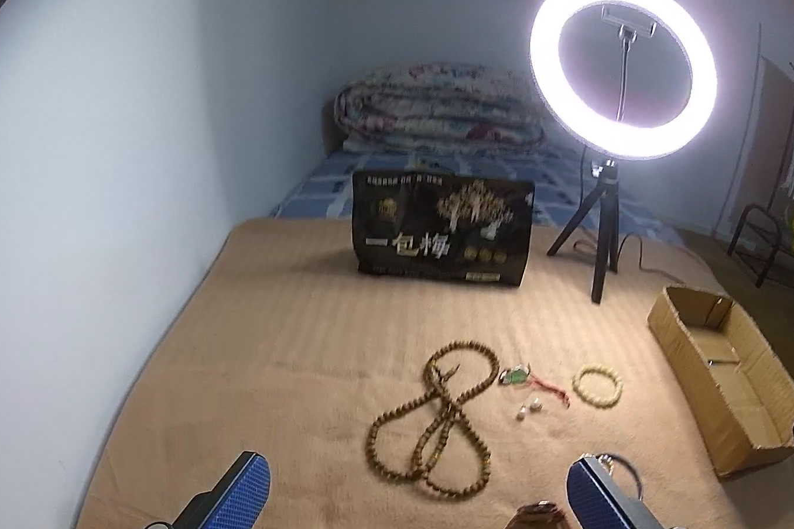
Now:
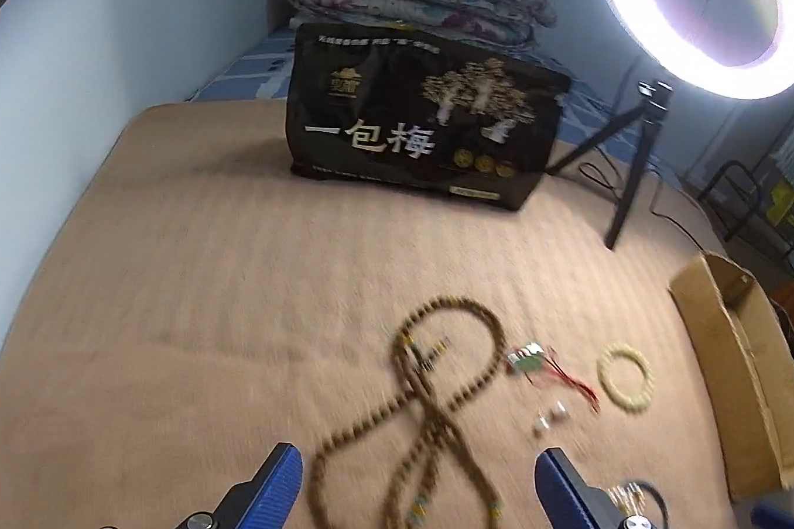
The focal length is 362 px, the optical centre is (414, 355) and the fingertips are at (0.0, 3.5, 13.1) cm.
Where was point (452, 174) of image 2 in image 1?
[465, 265]
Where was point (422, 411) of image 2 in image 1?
[440, 404]
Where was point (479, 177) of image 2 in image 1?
[483, 264]
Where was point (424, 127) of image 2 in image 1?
[442, 235]
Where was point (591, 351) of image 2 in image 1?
[567, 370]
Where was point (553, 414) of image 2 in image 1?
[531, 406]
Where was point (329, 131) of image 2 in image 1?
[382, 243]
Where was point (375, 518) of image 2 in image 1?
[406, 461]
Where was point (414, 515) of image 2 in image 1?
[432, 460]
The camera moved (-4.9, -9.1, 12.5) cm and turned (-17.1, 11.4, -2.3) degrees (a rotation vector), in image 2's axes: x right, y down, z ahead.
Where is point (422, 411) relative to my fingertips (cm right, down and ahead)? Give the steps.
Same point in image 1: (440, 404)
Lens distortion: small
Without the rotation = (440, 404) rotated by (17.1, -11.4, 2.3) degrees = (367, 294)
Shift in y = 294 - 411 = -117 px
Pixels from centre = 294 - 355 = -61 px
Depth = (focal length · move down - pixels from centre · move ahead) / shift = (362 · (-9.1) - (-61) · 12.5) / (-117) = (-3294.2 - (-762.5)) / (-117) = -2531.7 / (-117) = 21.6 cm
Right of the camera = (x - centre x) · depth / focal length = (422 - 414) · 21.6 / 362 = 0.5 cm
Down from the camera = (y - centre y) · depth / focal length = (411 - 355) · 21.6 / 362 = 3.3 cm
From the fingertips = (right, down, depth) - fingertips = (0.5, 3.3, 21.6) - (0.0, 3.5, 13.1) = (0.5, -0.2, 8.5) cm
Between the fingers? no
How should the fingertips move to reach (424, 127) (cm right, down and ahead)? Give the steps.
Same point in image 1: (442, 235)
Lens distortion: significant, but it mostly cancels in the depth
Without the rotation = (442, 235) rotated by (17.1, -11.4, 2.3) degrees = (376, 96)
Shift in x = 376 - 424 = -48 px
Pixels from centre = 376 - 414 = -38 px
Depth = (focal length · move right - pixels from centre · move ahead) / shift = (362 · (-4.9) - (-38) · 12.5) / (-48) = (-1773.8 - (-475)) / (-48) = -1298.8 / (-48) = 27.1 cm
Right of the camera ≈ 0.9 cm
Down from the camera ≈ -19.9 cm
From the fingertips = (right, down, depth) - fingertips = (0.9, -19.9, 27.1) - (0.0, 3.5, 13.1) = (0.9, -23.4, 14.0) cm
Between the fingers? no
